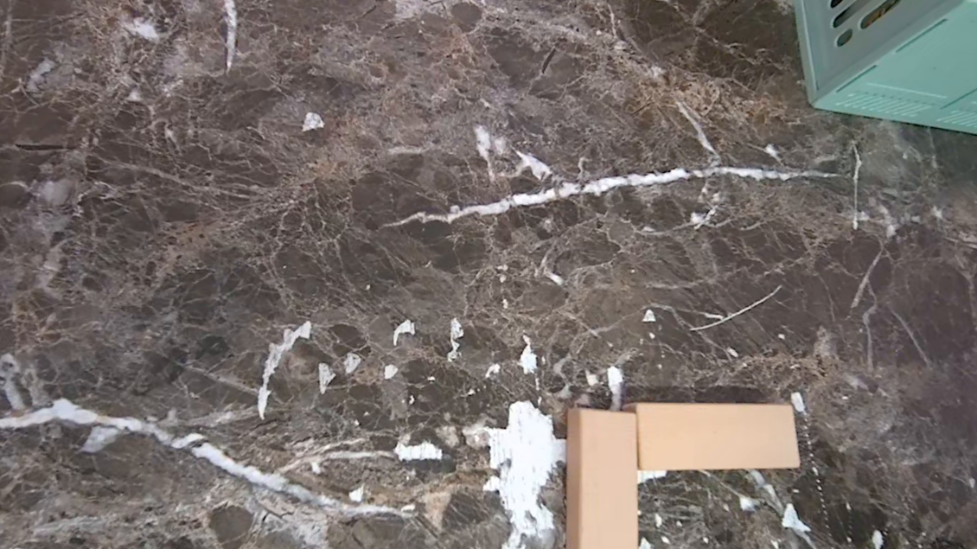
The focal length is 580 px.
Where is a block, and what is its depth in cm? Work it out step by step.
Location: (602, 471)
Edge pixels: (566, 521), (637, 521)
Apparent size = 637 - 566 = 71 px
Real size ≈ 3.2 cm
Distance = focal length · real size / apparent size = 580 · 3.2 / 71 = 26.1 cm
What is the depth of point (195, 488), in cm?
22.9
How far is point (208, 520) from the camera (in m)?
0.228
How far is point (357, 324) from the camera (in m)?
0.257
